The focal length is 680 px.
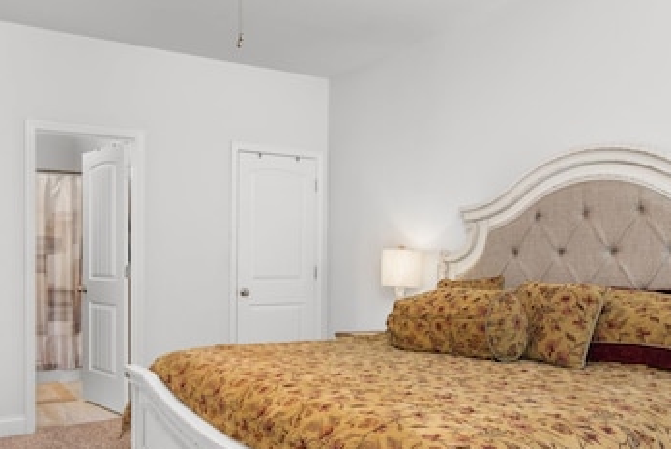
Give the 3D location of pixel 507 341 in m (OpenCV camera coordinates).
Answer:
(0.68, 0.48, 2.90)

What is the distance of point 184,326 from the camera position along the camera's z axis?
4.62 meters

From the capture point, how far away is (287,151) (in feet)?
16.9

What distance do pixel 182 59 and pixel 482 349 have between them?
2906 mm

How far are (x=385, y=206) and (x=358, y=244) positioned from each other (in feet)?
1.34

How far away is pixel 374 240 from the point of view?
4905 millimetres

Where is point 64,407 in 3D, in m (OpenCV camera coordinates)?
(-1.97, 1.34, 4.70)

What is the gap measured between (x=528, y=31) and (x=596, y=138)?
737 millimetres

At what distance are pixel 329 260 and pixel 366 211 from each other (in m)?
0.59

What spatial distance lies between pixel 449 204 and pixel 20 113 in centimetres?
271

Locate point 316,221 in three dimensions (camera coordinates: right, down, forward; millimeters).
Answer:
(-165, -22, 5311)

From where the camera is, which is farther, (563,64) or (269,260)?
(269,260)

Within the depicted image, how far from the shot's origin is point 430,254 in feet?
14.5

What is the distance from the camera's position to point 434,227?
4439mm

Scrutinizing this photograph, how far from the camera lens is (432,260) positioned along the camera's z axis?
4392mm

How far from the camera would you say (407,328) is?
3.21m

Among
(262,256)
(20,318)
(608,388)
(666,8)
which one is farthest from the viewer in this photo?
(262,256)

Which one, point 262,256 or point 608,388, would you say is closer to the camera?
point 608,388

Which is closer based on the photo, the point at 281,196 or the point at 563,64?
the point at 563,64

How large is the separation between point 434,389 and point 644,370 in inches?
38.6

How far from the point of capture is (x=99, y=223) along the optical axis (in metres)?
4.76

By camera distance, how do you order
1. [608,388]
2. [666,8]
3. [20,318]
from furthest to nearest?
[20,318] → [666,8] → [608,388]

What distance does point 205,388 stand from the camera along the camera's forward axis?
2.43m
